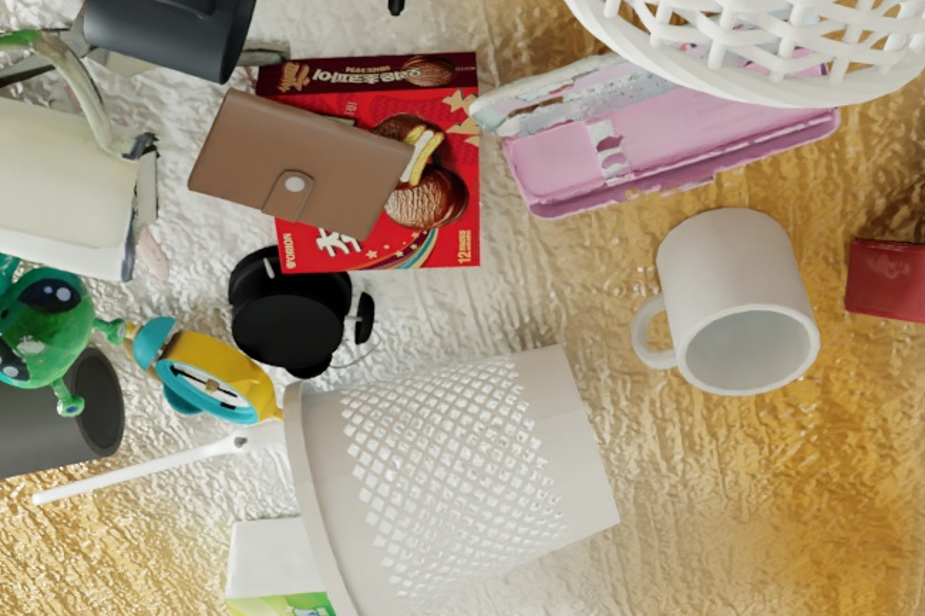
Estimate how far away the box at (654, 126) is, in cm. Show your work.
Endpoints: (518, 184), (839, 112)
True span ≈ 19.7 cm
Span in the image = sqrt((839 - 518)^2 + (184 - 112)^2) = 329 px
Focal length ≈ 1310 px
Depth = focal length * true span / span in the image = 1310 * 19.7 / 329 = 78.4 cm
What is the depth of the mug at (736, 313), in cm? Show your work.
Endpoints: (630, 332), (819, 332)
True span ≈ 12.8 cm
Span in the image = 819 - 630 = 189 px
Depth = focal length * true span / span in the image = 1310 * 12.8 / 189 = 88.7 cm
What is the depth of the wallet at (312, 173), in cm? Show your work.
Endpoints: (206, 137), (389, 196)
True span ≈ 11.8 cm
Span in the image = sqrt((389 - 206)^2 + (196 - 137)^2) = 192 px
Depth = focal length * true span / span in the image = 1310 * 11.8 / 192 = 80.5 cm
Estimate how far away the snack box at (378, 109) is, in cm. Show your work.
Endpoints: (254, 89), (479, 89)
True span ≈ 14.4 cm
Span in the image = 479 - 254 = 225 px
Depth = focal length * true span / span in the image = 1310 * 14.4 / 225 = 83.8 cm
